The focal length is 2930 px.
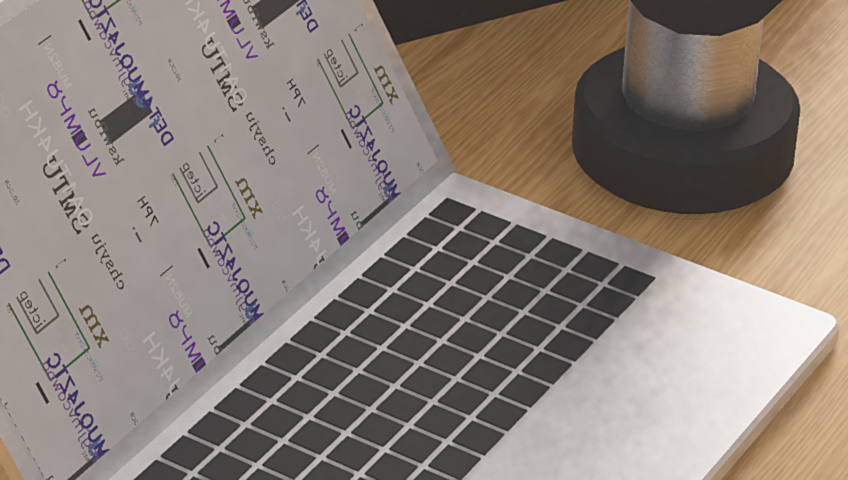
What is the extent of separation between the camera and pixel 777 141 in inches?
54.35

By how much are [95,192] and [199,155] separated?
64 mm

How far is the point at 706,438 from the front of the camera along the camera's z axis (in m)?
1.23

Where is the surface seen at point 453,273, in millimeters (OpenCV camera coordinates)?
(13, 15, 1321)

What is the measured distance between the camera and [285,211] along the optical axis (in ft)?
4.27

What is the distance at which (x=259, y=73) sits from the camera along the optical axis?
1302mm

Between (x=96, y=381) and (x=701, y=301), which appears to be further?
(x=701, y=301)

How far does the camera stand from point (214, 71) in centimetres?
128.1

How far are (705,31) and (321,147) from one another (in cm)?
18.2

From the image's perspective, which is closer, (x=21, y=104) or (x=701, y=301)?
(x=21, y=104)

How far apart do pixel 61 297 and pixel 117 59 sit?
0.361 feet

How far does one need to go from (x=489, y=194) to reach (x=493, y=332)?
0.351 ft

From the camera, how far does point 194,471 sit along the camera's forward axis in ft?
3.96

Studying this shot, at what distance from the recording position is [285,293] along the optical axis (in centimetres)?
129.2

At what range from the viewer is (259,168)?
50.88 inches

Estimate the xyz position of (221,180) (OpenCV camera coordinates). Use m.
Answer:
(-0.088, -0.026, 1.274)

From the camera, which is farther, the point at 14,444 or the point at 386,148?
the point at 386,148

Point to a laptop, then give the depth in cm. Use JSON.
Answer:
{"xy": [329, 275], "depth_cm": 131.5}
